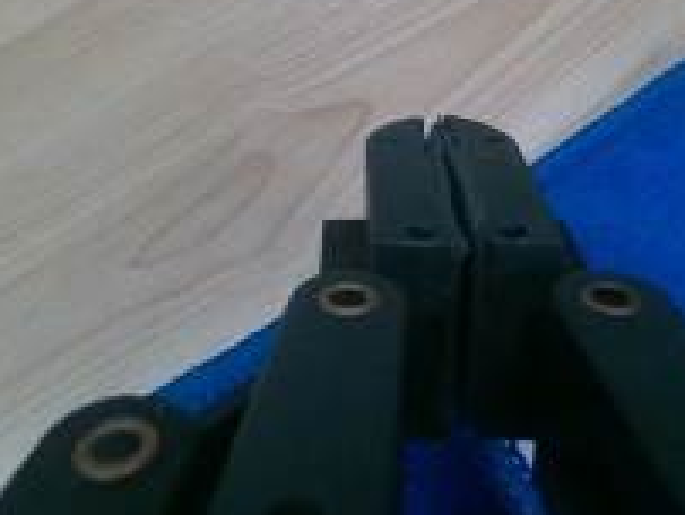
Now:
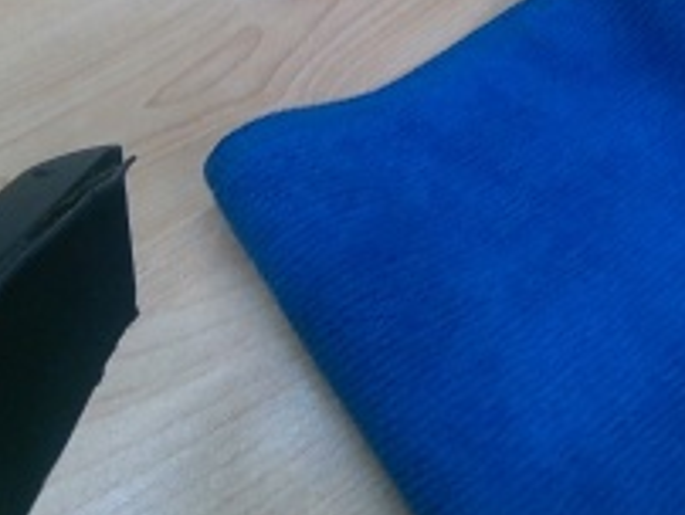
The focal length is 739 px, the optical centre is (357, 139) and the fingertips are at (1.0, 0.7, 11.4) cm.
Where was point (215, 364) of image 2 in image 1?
out of view
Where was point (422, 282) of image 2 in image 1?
out of view
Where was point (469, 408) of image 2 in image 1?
out of view
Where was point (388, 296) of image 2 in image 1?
out of view
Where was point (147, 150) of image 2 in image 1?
[129, 332]
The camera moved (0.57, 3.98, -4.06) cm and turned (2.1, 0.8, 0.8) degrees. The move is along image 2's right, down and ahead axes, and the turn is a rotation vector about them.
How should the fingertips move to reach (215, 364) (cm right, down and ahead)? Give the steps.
Match in image 1: out of view, so can't triangulate
Estimated depth ~ 15.5 cm
Right of the camera = (x - centre x) * depth / focal length = (215 - 357) * 15.5 / 739 = -3.0 cm
Down from the camera = (y - centre y) * depth / focal length = (364 - 139) * 15.5 / 739 = 4.7 cm
From the fingertips = (right, down, depth) - fingertips = (-3.0, 4.7, 15.5) - (1.0, 0.7, 11.4) = (-4.0, 4.0, 4.1) cm
Between the fingers? no
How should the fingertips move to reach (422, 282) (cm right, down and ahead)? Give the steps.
Match in image 1: out of view, so can't triangulate
Estimated depth ~ 15.4 cm
Right of the camera = (x - centre x) * depth / focal length = (422 - 357) * 15.4 / 739 = 1.4 cm
Down from the camera = (y - centre y) * depth / focal length = (282 - 139) * 15.4 / 739 = 3.0 cm
From the fingertips = (right, down, depth) - fingertips = (1.4, 3.0, 15.4) - (1.0, 0.7, 11.4) = (0.4, 2.3, 4.0) cm
Between the fingers? no
